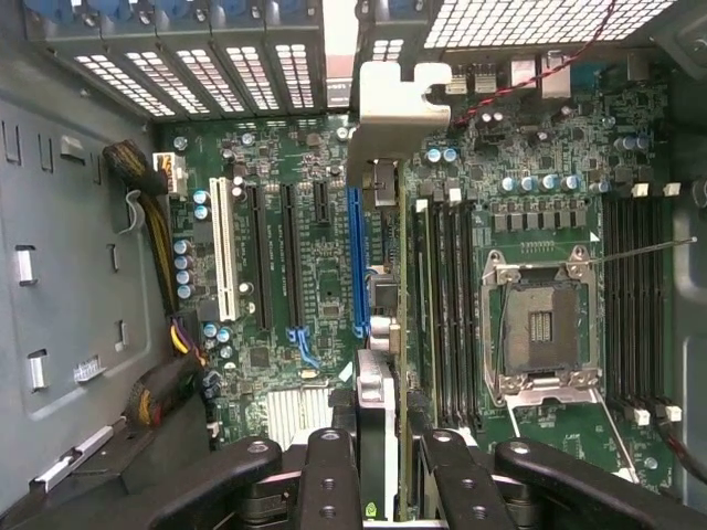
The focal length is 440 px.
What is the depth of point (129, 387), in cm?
22.0
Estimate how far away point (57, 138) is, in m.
0.18
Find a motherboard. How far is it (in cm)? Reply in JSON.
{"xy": [521, 199], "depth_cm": 27.7}
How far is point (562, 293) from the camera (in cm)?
28.0
